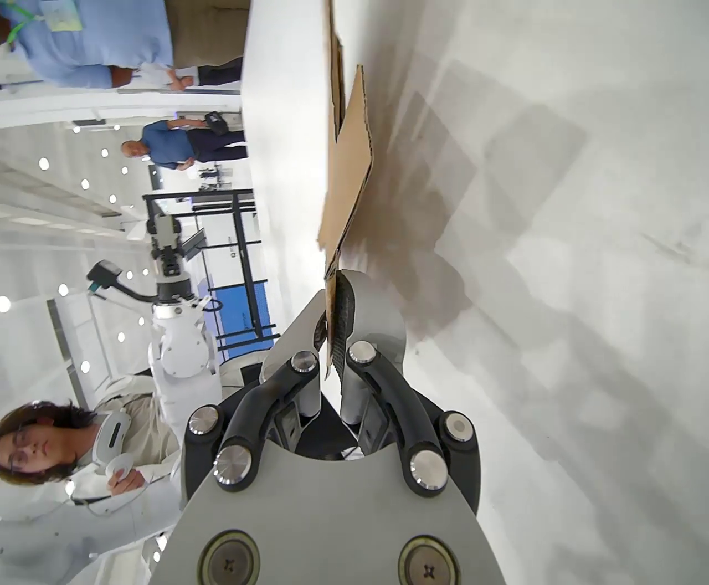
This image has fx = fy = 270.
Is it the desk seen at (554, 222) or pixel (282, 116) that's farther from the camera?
pixel (282, 116)
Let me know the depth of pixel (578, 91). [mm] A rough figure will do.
61 millimetres
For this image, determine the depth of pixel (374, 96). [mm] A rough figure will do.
143 millimetres
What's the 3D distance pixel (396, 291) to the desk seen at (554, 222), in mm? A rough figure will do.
97 millimetres
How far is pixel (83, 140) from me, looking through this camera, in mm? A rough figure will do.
3784 millimetres
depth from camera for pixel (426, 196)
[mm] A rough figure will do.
123 millimetres
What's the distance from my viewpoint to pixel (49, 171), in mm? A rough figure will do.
3357 millimetres
